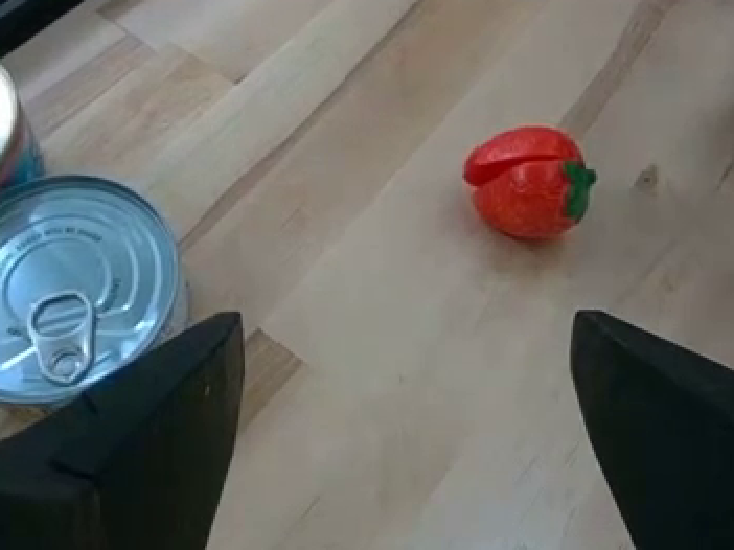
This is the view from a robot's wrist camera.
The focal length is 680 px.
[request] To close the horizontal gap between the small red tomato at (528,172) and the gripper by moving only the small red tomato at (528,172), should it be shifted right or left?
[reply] left
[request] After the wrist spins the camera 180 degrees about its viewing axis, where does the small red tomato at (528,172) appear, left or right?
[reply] left
